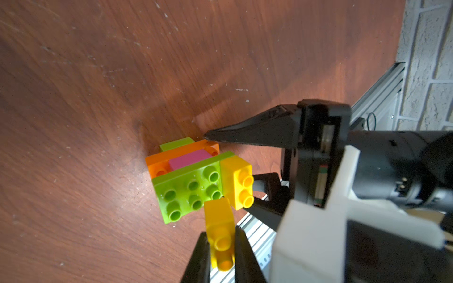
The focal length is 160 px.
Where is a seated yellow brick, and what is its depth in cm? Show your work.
Position in the image: (238, 180)
Endpoints: (222, 184), (253, 181)
Span in pixels = √((253 - 222)² + (184 - 181)²) = 31 px
True span ≈ 2.4 cm
Distance = focal length × true span / span in pixels = 160 × 2.4 / 31 = 12.4 cm
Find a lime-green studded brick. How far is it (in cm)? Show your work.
Position in the image: (186, 140)
Endpoints: (160, 148), (192, 139)
Span in pixels = √((192 - 160)² + (148 - 139)²) = 33 px
True span ≈ 3.2 cm
Distance = focal length × true span / span in pixels = 160 × 3.2 / 33 = 15.5 cm
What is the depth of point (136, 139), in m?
0.150
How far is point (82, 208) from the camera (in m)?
0.146
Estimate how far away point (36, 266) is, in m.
0.143
